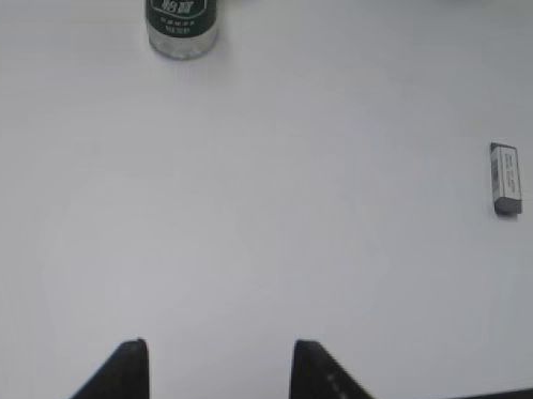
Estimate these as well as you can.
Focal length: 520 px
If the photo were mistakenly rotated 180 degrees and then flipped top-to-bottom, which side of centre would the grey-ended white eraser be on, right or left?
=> left
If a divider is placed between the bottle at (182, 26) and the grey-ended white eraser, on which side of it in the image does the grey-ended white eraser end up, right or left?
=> right
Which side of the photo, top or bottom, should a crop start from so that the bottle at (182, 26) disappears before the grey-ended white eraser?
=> top
